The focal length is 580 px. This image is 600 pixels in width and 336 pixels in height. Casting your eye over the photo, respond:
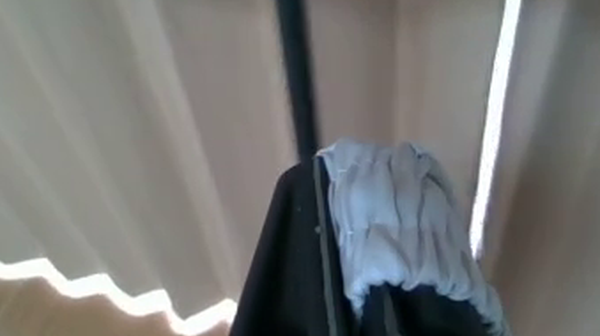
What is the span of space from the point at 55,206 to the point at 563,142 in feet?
3.031

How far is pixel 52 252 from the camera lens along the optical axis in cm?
133.3

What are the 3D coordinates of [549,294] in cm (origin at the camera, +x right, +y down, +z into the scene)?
(40.1, 20.4, 91.5)

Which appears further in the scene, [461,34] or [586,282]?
[586,282]

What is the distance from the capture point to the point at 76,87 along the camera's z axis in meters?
0.842

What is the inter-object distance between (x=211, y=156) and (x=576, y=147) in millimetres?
502

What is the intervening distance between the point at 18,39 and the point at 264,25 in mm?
353

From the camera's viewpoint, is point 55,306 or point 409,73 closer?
point 409,73

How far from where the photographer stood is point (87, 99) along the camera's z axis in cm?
85.9

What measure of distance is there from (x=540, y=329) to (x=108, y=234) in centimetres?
84.1

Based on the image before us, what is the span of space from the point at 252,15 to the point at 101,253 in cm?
76.7

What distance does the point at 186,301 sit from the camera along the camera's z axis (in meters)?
1.306

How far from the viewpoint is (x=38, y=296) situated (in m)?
1.451

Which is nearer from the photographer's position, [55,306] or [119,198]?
[119,198]

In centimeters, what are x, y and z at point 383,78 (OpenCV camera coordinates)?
(10.0, -10.8, 70.8)

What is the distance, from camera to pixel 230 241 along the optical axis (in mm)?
1024

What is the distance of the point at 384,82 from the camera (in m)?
0.712

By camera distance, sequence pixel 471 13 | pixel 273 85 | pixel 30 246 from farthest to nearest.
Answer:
pixel 30 246 → pixel 273 85 → pixel 471 13

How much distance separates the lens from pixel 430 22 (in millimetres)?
632

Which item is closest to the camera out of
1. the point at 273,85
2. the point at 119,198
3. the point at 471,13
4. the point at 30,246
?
the point at 471,13

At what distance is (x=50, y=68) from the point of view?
81.5cm

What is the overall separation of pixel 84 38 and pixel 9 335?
95.3 cm

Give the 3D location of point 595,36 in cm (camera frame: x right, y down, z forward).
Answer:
(29.8, -13.3, 59.0)
